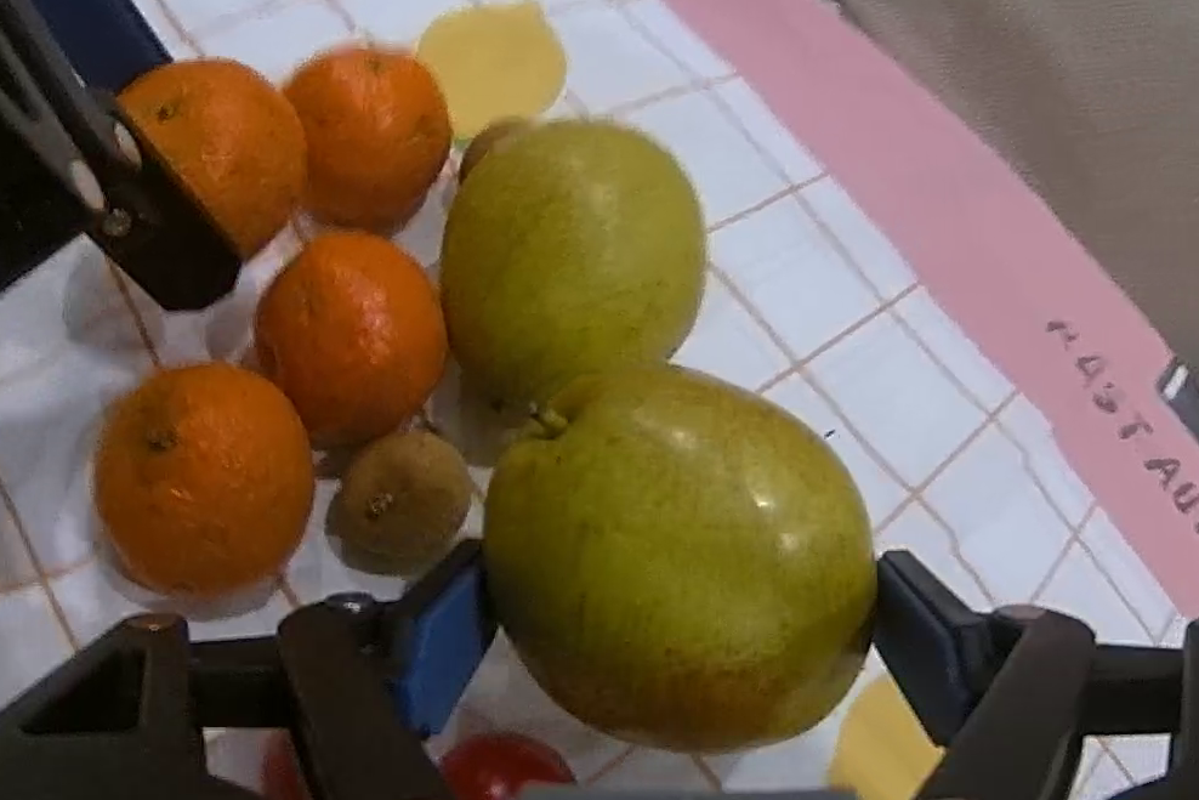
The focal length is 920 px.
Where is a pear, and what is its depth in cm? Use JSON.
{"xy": [678, 542], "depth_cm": 11.3}
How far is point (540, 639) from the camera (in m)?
0.118
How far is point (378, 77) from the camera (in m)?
0.202
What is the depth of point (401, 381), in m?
0.174
